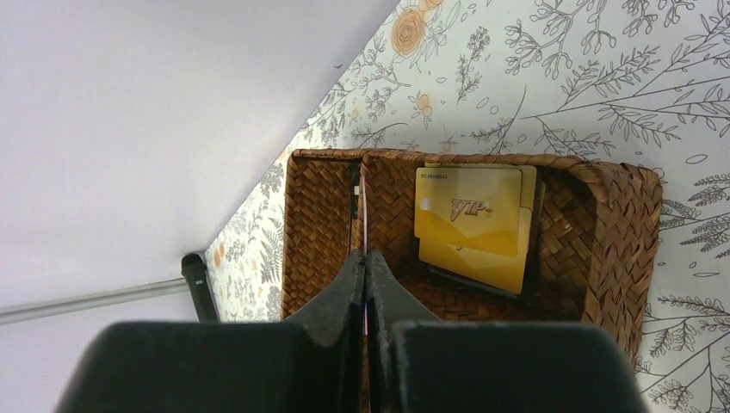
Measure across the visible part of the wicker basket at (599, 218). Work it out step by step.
Physical size ≈ 26.8 cm
Edge pixels: (286, 218), (652, 265)
Size in the image = √((652 - 286)² + (265 - 218)²) = 369 px
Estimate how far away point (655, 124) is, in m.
0.192
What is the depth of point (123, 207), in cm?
52.4
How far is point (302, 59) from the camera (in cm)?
36.6
